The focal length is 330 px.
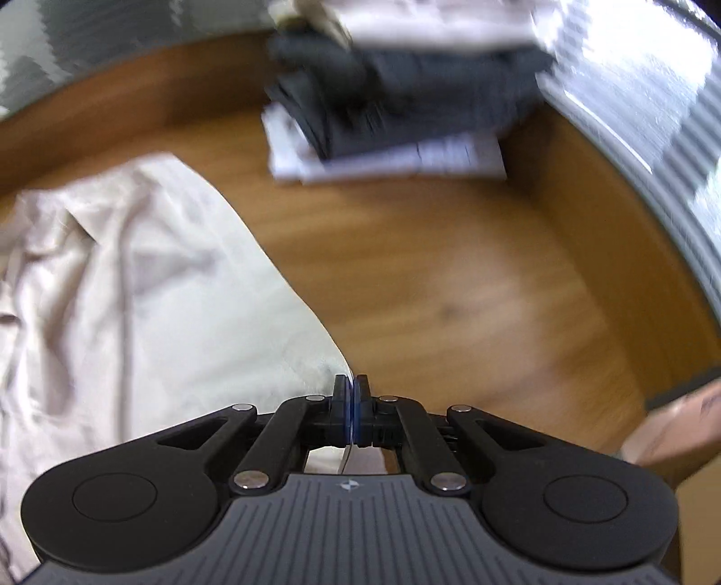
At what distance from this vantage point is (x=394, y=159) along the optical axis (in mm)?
344

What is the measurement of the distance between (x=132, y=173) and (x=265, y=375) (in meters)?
0.30

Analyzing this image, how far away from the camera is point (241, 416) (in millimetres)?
81

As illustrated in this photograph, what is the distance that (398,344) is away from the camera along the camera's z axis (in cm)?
25.9

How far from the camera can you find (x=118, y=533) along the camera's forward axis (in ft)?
0.11

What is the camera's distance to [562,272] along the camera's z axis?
32.2 centimetres

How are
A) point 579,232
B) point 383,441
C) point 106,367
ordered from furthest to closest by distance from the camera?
1. point 579,232
2. point 106,367
3. point 383,441

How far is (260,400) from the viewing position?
22.1 cm

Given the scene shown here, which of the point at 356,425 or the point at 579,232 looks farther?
the point at 579,232

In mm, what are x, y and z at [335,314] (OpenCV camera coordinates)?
(-11, 11, 268)

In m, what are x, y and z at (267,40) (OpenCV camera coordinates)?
(-0.111, -0.353, 0.346)

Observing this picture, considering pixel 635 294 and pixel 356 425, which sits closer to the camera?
pixel 356 425

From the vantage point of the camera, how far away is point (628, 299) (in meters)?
0.27

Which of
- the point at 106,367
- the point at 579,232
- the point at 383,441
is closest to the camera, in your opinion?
the point at 383,441

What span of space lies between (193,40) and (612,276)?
58.5cm

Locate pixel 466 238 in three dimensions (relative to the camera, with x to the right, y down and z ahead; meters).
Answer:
(0.119, -0.064, 0.325)

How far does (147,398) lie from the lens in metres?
0.21

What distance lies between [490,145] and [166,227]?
38.2cm

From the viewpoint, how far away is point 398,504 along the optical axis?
50 millimetres

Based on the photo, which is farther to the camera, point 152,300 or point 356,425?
point 152,300

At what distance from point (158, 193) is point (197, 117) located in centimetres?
17.5

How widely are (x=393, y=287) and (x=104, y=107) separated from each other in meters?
0.47

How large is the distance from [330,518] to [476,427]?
46 millimetres
